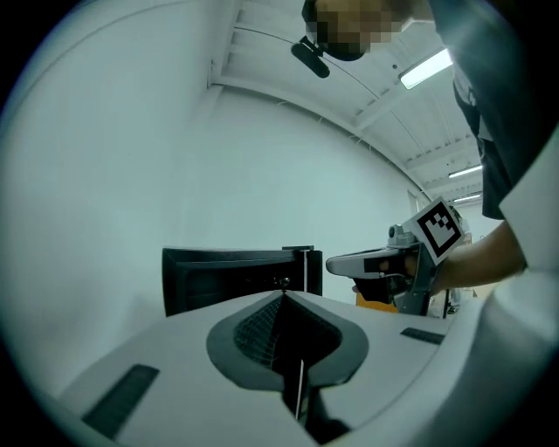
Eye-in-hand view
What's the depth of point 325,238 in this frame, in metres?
1.264 metres
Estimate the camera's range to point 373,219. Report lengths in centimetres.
159.5 centimetres
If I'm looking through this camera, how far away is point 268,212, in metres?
1.083 metres
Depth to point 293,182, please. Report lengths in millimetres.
1215 millimetres
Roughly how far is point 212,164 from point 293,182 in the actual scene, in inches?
28.5 inches
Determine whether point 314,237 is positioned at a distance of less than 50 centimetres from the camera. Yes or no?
No
